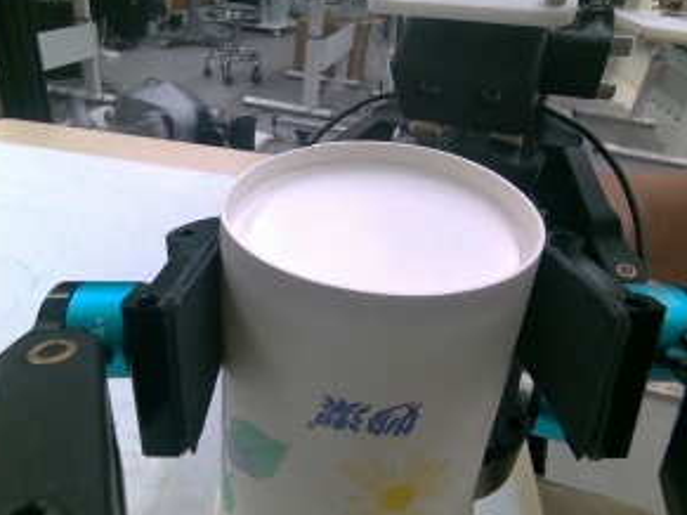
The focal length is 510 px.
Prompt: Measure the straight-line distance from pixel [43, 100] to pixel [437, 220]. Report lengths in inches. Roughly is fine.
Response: 56 inches

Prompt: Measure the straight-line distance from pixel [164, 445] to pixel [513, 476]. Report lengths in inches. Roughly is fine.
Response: 9 inches

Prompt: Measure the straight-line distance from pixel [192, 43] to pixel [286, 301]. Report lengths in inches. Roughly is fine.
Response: 170 inches

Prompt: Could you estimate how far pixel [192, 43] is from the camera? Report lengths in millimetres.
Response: 3878 millimetres

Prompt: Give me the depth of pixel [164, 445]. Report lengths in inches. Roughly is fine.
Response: 3 inches

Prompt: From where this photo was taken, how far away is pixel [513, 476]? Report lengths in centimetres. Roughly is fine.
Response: 26 centimetres

